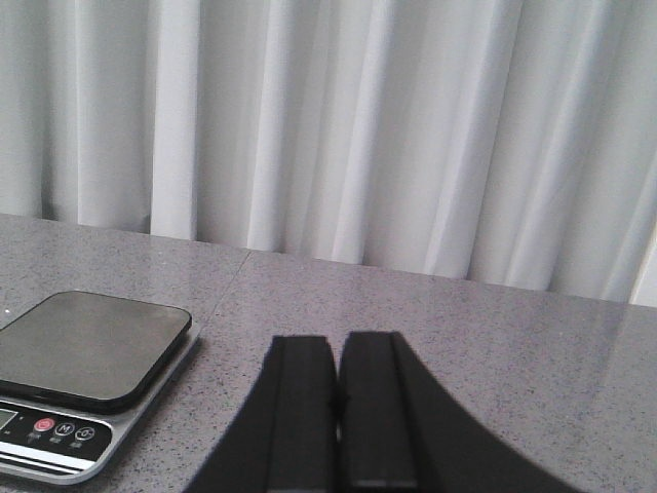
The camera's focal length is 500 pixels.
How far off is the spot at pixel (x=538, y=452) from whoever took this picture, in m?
0.414
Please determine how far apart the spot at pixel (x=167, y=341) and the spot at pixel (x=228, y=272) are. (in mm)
239
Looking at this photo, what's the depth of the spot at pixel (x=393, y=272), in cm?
74.3
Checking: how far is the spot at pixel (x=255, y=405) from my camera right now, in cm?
8.2
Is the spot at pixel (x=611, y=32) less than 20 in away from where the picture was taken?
no
